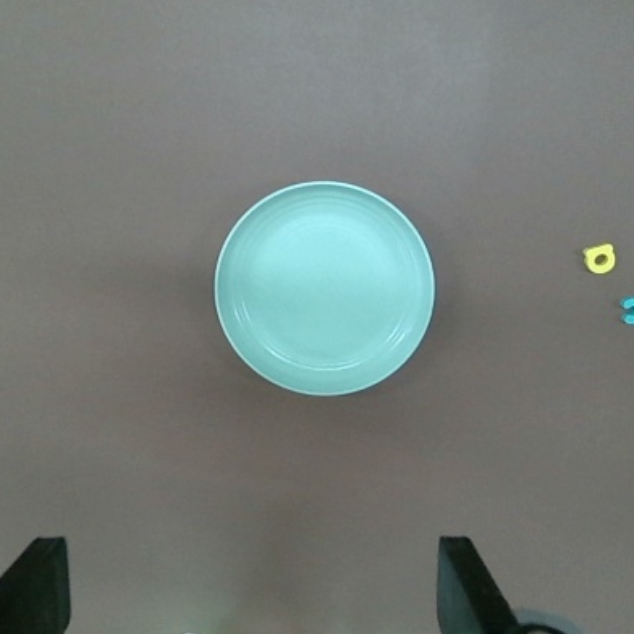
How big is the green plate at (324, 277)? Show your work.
Real span ≈ 19.9 cm
Edges: (226, 239), (422, 337)
Span in pixels = √((422 − 226)² + (337 − 239)²) = 219 px
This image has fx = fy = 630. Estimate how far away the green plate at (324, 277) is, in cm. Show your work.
Distance = focal length × real span / span in pixels = 630 × 19.9 / 219 = 57.2 cm
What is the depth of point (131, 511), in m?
0.67
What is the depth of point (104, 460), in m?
0.65
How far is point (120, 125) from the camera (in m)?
0.56
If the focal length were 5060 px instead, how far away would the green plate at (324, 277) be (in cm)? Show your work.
Distance = focal length × real span / span in pixels = 5060 × 19.9 / 219 = 459.8 cm
